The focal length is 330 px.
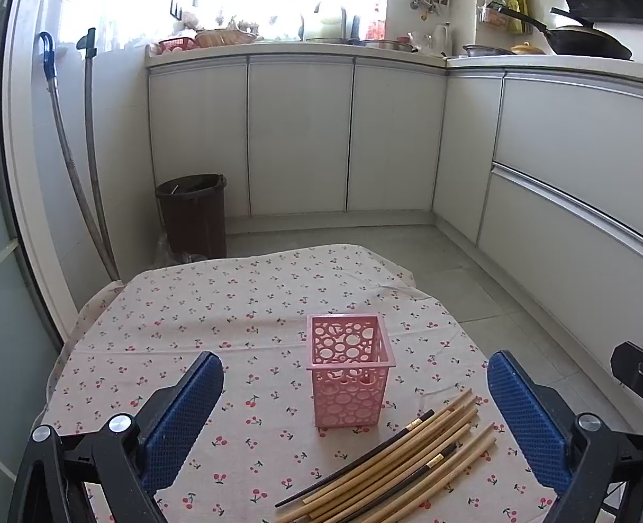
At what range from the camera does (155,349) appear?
1.362 ft

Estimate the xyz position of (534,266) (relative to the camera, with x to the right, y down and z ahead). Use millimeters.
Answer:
(614, 14, 801)

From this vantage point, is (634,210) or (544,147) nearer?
(634,210)

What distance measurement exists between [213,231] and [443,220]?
3.190 feet

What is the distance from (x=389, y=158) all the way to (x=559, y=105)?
0.760 meters

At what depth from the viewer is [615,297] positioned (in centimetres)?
51.0

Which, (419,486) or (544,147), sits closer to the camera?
(419,486)

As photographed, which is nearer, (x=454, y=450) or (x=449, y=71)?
(x=454, y=450)

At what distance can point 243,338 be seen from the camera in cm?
44.4

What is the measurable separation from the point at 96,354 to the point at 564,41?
1.438 metres

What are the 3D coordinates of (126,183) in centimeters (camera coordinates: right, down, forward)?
(-65.5, -25.6, 92.8)

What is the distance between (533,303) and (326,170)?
3.015 ft

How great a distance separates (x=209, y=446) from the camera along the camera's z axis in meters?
0.291

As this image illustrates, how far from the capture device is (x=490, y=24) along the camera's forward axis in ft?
3.868

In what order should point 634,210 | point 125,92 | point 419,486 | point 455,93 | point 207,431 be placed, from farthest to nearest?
point 455,93 > point 125,92 > point 634,210 > point 207,431 > point 419,486

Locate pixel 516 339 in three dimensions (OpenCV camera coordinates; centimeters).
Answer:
(54.5, 22.3, 78.3)

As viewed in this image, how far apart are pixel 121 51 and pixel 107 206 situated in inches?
19.95

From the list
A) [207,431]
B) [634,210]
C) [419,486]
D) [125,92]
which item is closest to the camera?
[419,486]

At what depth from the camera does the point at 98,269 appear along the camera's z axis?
70.8 cm

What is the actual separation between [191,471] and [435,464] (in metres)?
0.246

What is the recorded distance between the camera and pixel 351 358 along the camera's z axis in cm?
35.1

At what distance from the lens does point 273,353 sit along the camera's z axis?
1.386ft

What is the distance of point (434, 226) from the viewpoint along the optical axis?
58.37 inches
